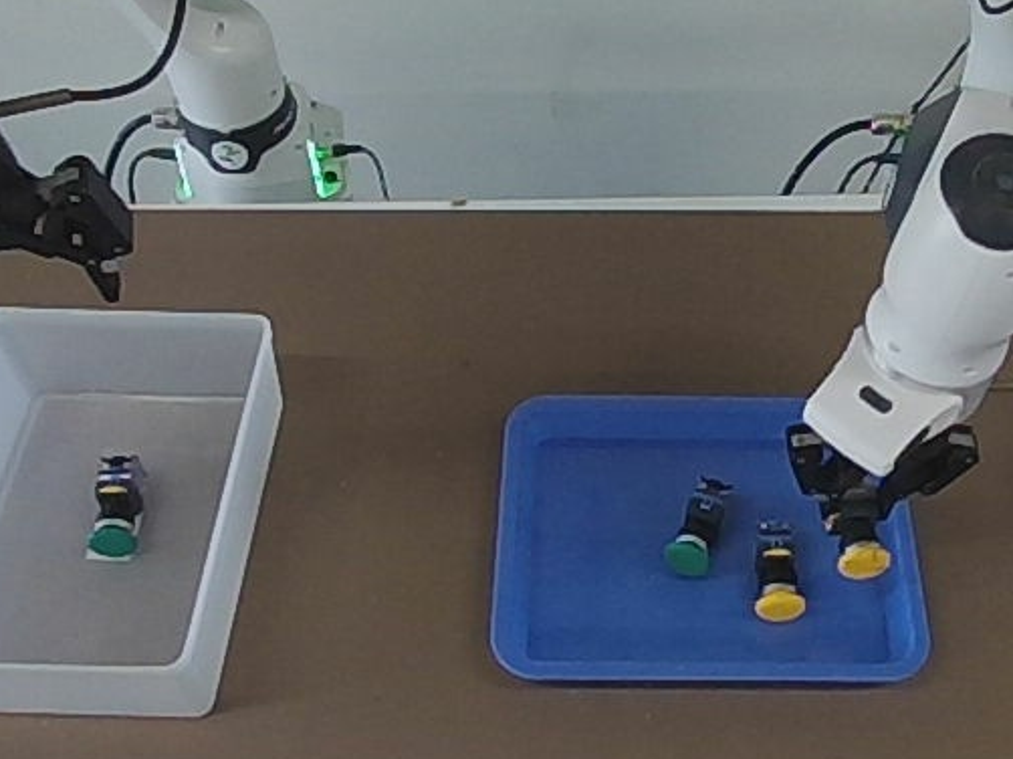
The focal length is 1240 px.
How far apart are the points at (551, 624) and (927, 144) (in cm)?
46.4
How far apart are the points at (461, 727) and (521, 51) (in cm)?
122.2
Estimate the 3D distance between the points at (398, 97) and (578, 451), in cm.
103.5
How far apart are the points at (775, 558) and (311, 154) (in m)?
0.71
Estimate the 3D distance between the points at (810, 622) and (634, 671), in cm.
14.7
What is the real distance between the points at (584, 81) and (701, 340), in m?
0.88
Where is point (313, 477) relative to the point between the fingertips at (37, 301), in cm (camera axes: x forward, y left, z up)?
28.8, -9.7, -11.5
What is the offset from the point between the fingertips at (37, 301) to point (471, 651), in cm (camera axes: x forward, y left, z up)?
19.5, -24.2, -24.7
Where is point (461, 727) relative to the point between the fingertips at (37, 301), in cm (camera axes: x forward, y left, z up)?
16.0, -23.9, -29.8
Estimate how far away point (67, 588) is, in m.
0.98
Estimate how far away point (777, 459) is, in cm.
107.1
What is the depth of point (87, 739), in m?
0.91
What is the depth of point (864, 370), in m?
0.76
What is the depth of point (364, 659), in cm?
95.1
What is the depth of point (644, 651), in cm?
95.8
